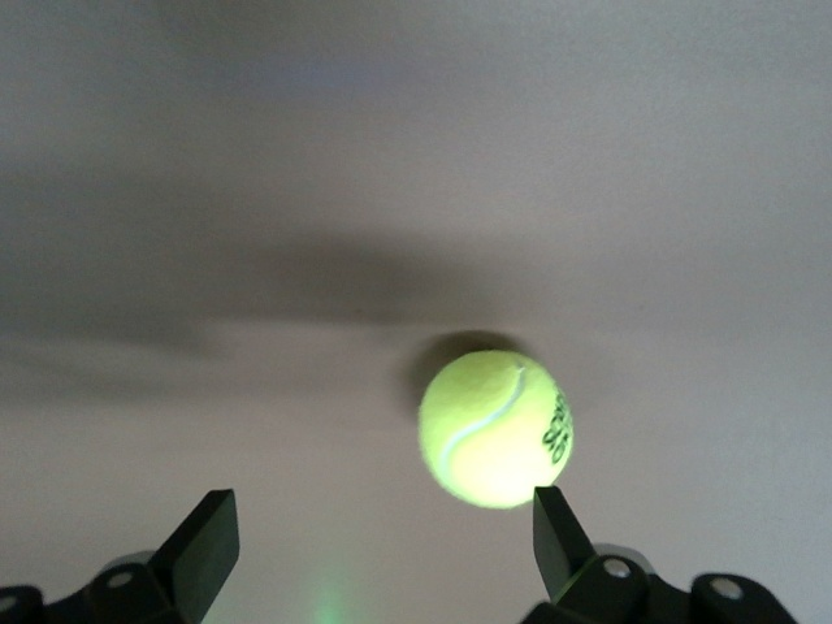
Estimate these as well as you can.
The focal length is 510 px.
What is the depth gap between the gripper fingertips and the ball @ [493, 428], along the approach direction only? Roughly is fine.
I'd say 0.03 metres.

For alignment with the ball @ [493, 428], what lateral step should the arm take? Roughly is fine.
My estimate is 0.04 metres to the right.

